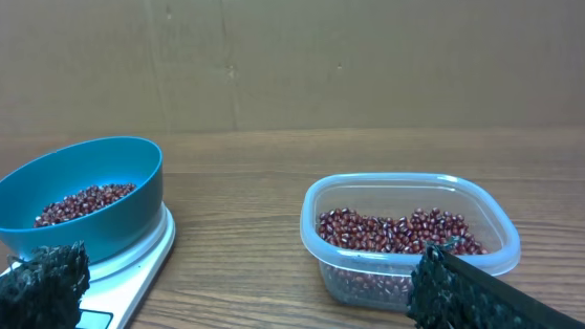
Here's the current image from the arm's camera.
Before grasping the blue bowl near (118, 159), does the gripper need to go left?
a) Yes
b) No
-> a
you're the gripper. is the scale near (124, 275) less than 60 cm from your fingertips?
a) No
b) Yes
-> b
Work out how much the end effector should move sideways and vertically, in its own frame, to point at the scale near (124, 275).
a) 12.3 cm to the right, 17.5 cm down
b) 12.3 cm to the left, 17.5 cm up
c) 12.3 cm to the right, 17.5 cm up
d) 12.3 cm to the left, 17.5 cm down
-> d
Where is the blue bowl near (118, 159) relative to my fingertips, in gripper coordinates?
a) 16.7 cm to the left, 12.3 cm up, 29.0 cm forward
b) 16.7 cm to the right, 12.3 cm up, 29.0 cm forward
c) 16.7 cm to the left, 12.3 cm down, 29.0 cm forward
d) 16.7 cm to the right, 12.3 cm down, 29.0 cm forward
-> c
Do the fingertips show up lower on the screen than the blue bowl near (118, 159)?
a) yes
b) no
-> a
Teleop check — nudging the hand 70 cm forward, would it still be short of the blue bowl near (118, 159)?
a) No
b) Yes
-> a
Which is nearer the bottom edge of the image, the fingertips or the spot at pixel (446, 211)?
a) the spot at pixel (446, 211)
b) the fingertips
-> b
